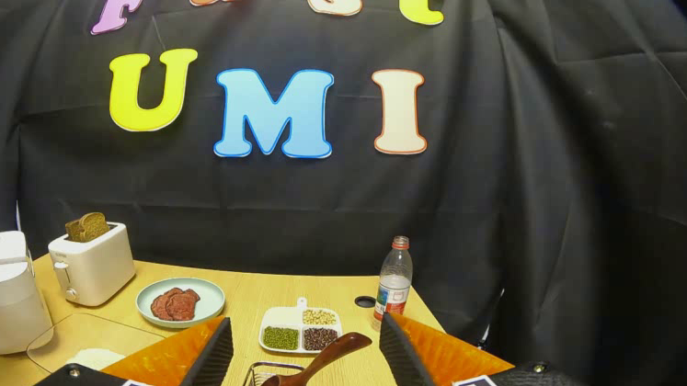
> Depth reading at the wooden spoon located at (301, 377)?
27.4 centimetres
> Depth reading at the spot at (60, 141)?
68.5 centimetres
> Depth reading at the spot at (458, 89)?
87.1 centimetres
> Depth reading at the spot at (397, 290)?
49.7 centimetres
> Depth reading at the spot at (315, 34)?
82.0 centimetres
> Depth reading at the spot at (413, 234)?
89.2 centimetres
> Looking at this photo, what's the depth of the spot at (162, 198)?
81.3 centimetres
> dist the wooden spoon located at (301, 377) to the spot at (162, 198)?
79.0 centimetres
